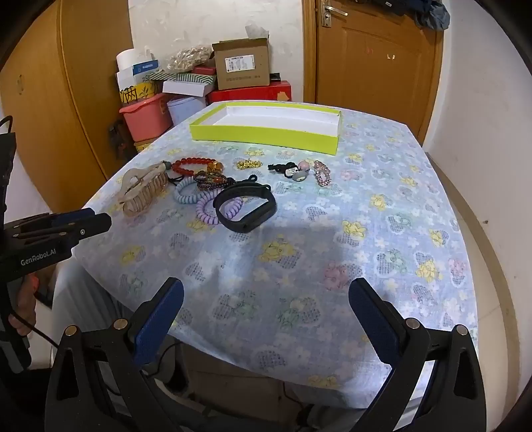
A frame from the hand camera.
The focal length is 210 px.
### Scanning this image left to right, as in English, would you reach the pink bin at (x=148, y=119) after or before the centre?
before

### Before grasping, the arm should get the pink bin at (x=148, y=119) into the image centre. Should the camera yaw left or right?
left

